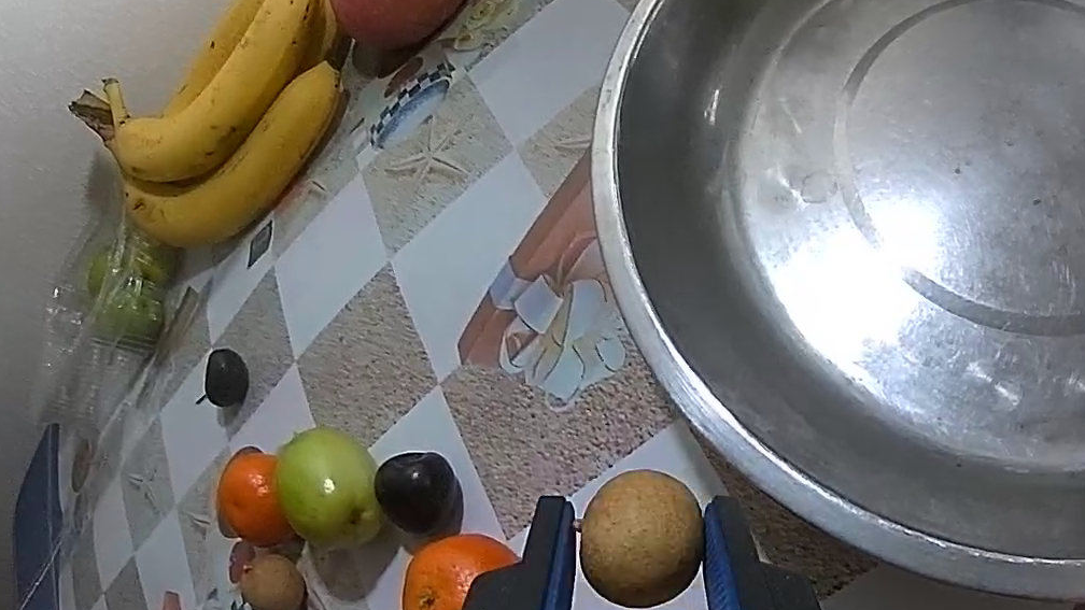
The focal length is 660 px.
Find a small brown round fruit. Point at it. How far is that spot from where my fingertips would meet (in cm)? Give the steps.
Where the fingertips would meet: pixel (636, 528), depth ≈ 12.9 cm
Small brown round fruit: pixel (643, 532), depth ≈ 10.9 cm
Forward = object depth - fingertip depth = 10.9 - 12.9 = -2.0 cm
Right of the fingertips ≈ 0.1 cm
Down from the fingertips ≈ -0.5 cm
Straight-line distance = sqrt(forward^2 + right^2 + down^2) = sqrt((-2.0)^2 + 0.1^2 + (-0.5)^2) = 2.1 cm
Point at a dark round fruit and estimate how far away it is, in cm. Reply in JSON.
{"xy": [416, 483], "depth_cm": 18.5}
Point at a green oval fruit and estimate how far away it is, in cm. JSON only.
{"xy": [325, 473], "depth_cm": 18.8}
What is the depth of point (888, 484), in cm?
13.7
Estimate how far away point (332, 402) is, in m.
0.240
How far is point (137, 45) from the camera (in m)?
0.316
